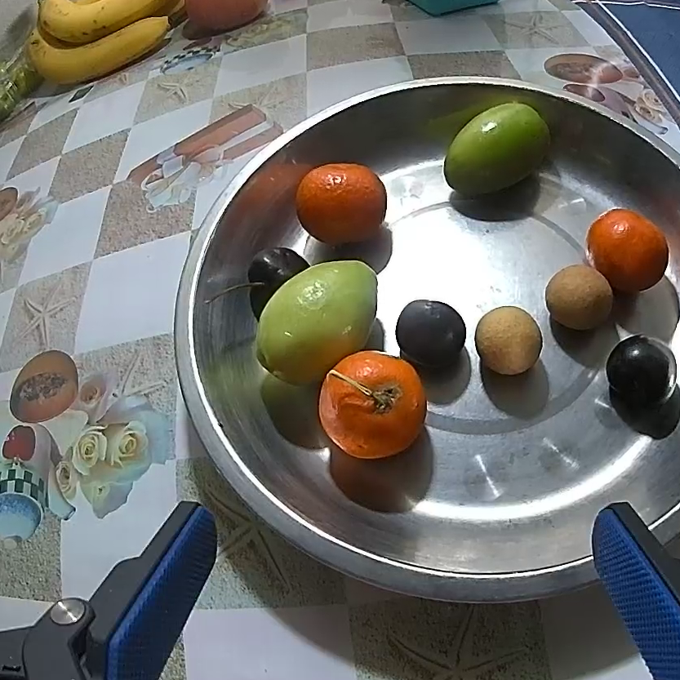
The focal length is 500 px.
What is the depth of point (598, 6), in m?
0.316
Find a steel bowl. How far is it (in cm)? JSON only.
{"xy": [486, 510], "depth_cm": 17.4}
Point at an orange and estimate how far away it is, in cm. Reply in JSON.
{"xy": [628, 249], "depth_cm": 18.1}
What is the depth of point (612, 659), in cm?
14.4
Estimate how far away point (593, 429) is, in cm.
18.3
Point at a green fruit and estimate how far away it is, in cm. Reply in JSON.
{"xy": [319, 315], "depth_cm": 17.7}
